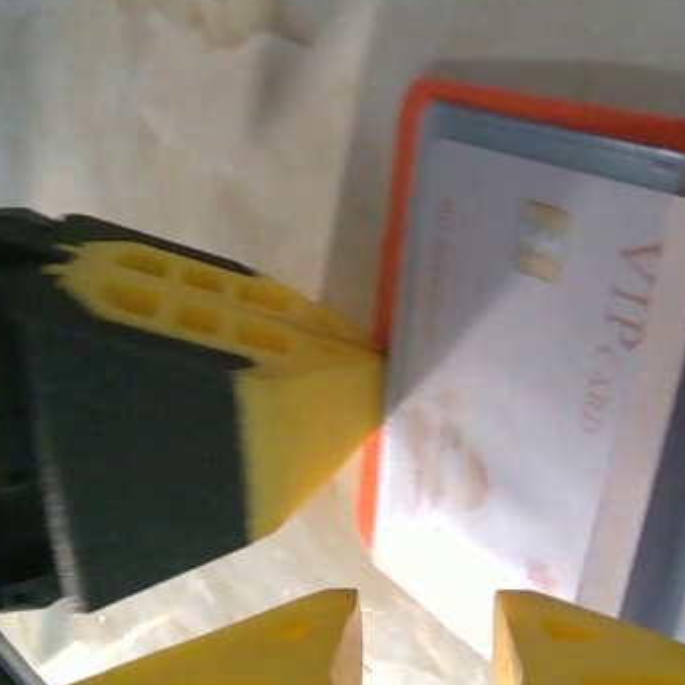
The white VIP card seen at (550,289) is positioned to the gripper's right.
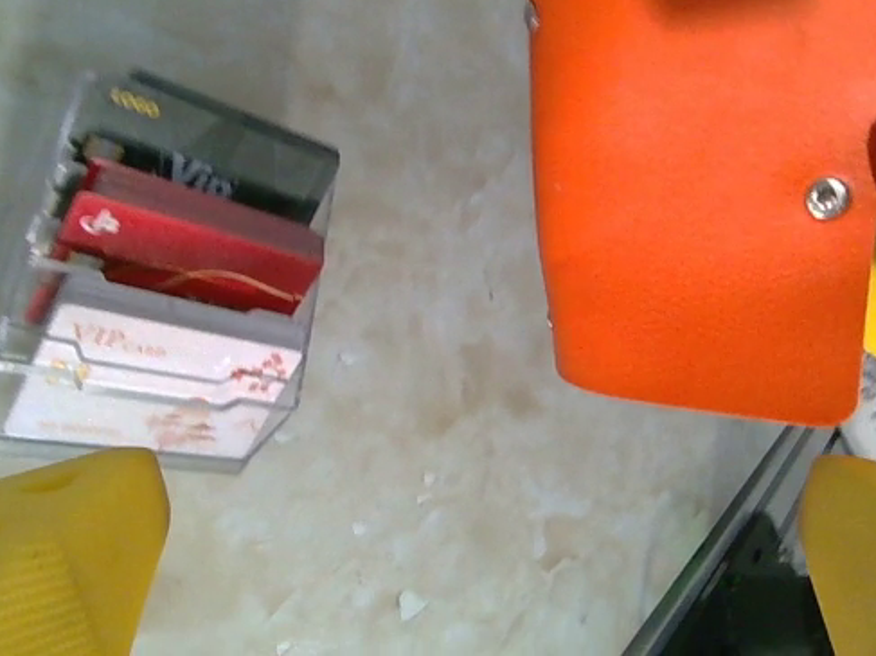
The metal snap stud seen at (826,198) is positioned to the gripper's right.
